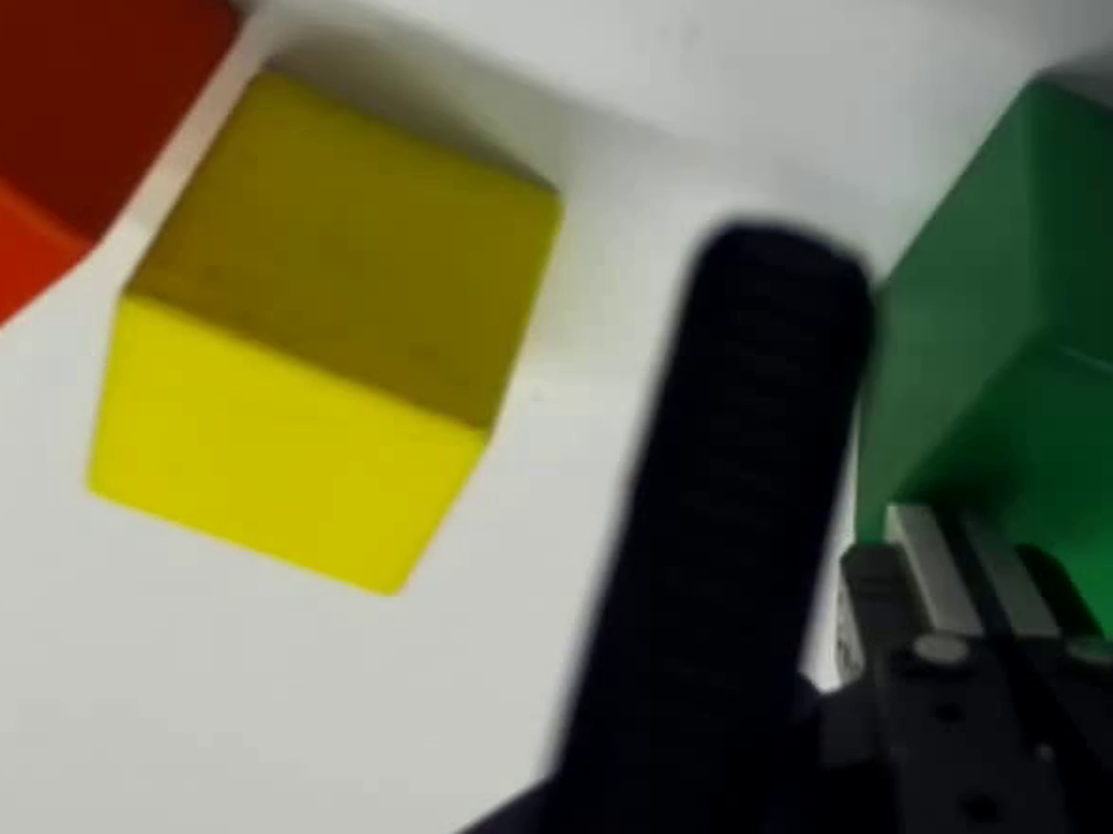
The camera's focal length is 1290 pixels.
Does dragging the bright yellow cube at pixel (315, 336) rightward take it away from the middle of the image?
No
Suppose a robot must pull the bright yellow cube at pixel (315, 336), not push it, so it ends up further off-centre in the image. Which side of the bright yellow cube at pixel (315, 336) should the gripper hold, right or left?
Left
